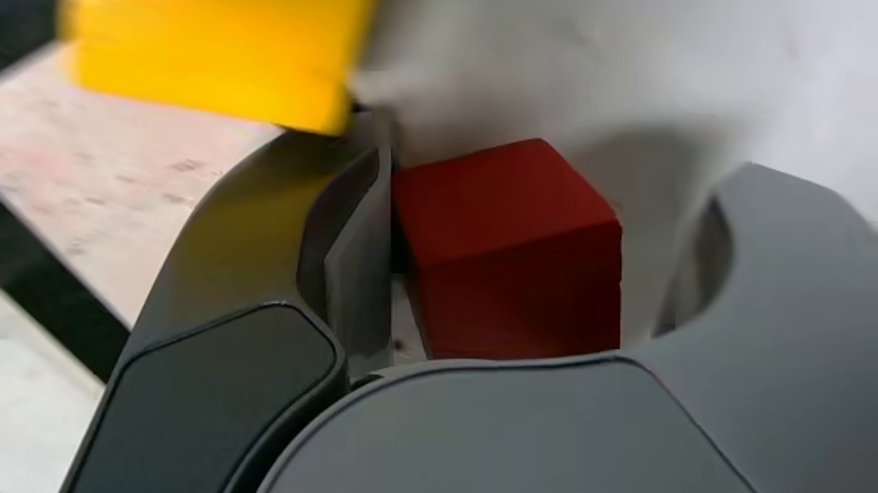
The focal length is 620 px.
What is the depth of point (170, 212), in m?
0.142
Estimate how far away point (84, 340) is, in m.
0.156
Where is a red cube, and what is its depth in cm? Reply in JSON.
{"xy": [514, 237], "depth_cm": 11.1}
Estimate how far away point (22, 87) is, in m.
0.125
